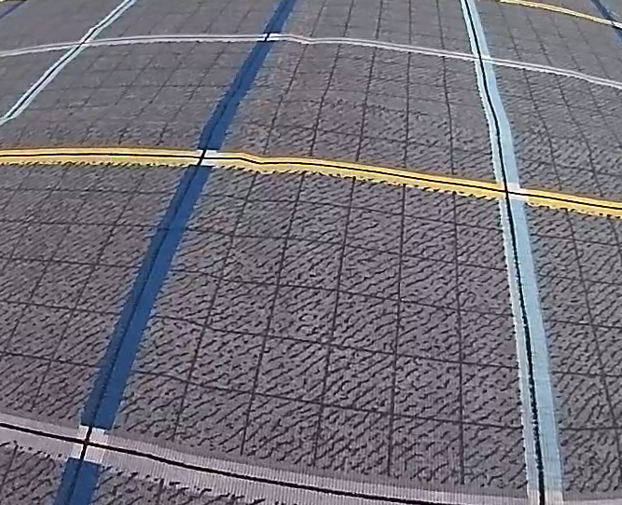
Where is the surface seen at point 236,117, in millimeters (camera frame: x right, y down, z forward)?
(-28, -53, 217)

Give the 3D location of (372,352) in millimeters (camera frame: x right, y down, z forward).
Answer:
(15, 24, 138)

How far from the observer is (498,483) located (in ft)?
0.371

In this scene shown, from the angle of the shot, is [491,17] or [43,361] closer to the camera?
[43,361]

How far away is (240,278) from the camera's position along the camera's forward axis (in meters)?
0.156

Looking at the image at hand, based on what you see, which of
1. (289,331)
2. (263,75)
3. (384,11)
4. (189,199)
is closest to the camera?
(289,331)

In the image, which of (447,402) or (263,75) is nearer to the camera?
(447,402)

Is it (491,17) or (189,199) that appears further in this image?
(491,17)

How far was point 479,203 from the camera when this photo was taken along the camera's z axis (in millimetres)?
181

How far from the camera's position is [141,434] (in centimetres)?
12.2

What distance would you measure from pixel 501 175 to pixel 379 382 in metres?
0.097

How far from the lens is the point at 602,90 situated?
0.249 m

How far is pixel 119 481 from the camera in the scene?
0.374 ft

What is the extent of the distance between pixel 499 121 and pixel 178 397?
164 millimetres

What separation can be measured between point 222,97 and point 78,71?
8.8cm

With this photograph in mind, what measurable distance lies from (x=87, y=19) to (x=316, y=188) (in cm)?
22.9

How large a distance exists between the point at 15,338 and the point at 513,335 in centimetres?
13.5

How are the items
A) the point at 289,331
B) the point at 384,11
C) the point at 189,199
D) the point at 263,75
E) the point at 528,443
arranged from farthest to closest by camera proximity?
the point at 384,11
the point at 263,75
the point at 189,199
the point at 289,331
the point at 528,443

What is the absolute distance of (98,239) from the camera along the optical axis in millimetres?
170

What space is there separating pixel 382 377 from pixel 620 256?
3.64 inches

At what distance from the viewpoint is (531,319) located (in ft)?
0.480

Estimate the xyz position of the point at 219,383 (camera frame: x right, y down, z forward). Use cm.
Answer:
(-2.2, 3.1, 13.2)

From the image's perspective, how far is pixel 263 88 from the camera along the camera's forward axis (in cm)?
23.4
